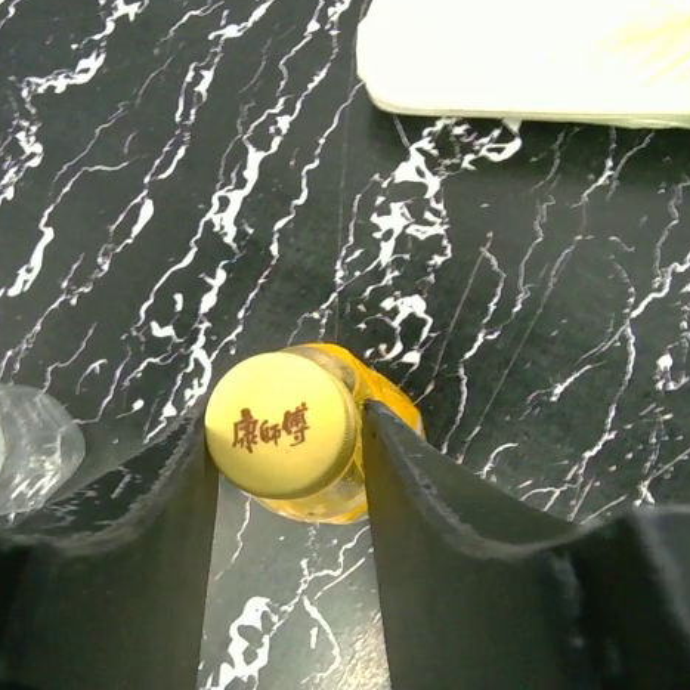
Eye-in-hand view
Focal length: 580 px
Question: how wide the yellow cap is? In centimeters, please. Just the number.
Answer: 3

